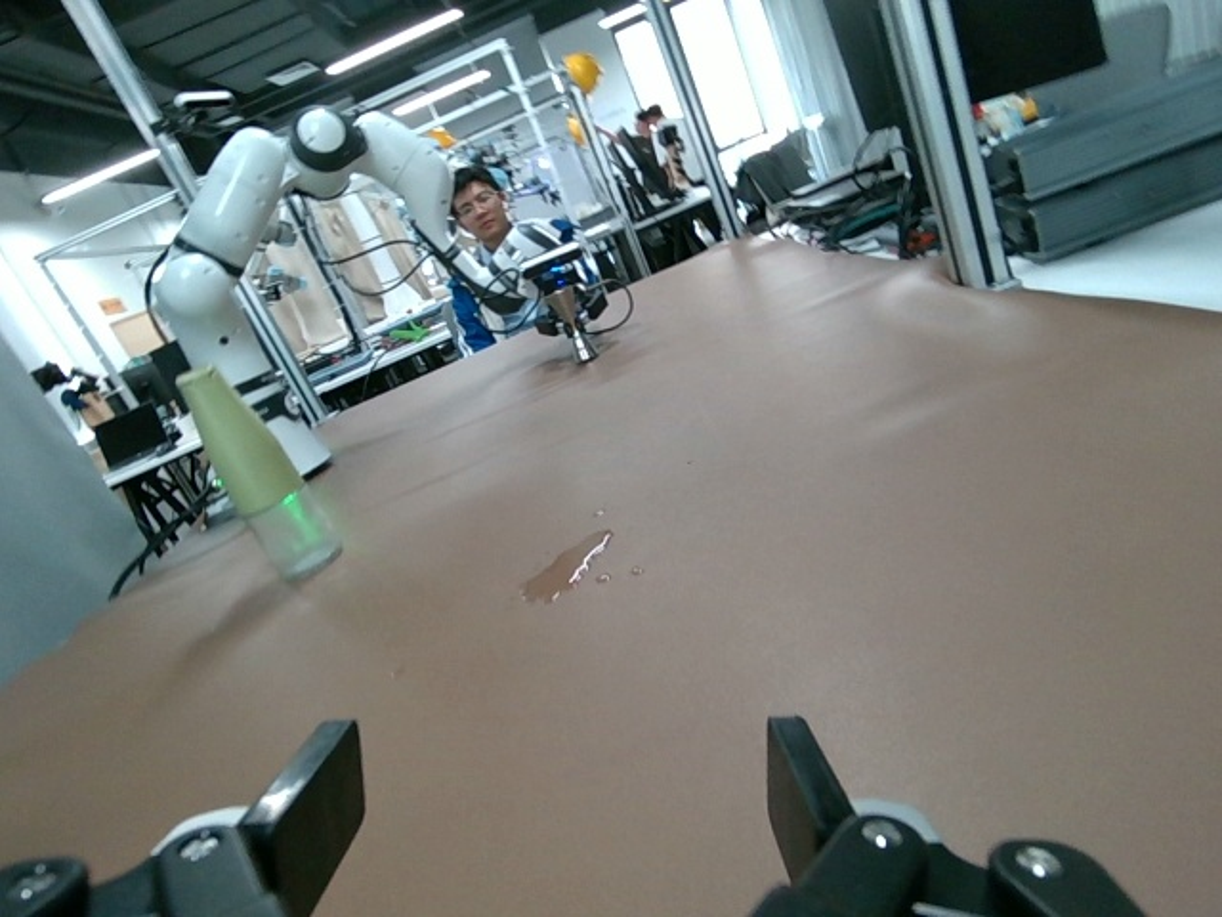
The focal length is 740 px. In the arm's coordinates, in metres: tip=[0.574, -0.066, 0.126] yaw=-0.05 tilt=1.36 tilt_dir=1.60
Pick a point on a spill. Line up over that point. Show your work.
Spill: at (566, 572)
Spot straight below the gripper: below the image
Offset right in the image ≈ -0.076 m
Offset up in the image ≈ 0.360 m
Image right, in the arm's axes = (cos(yaw), sin(yaw)) = (cos(-0.05), sin(-0.05)) = (0.999, -0.050)
Image up, in the arm's axes = (-sin(yaw), cos(yaw)) = (0.050, 0.999)
Move = offset right × image right + offset up × image up = -0.076 × (0.999, -0.050) + 0.360 × (0.050, 0.999) = (-0.058, 0.363) m
Goal = tip + move = (0.574, -0.066) + (-0.058, 0.363) = (0.516, 0.297) m
Length of the move = √((-0.058)² + 0.363²) = 0.368 m
Lined up already (within 0.02 m)? 0.368 ≥ 0.02, so no
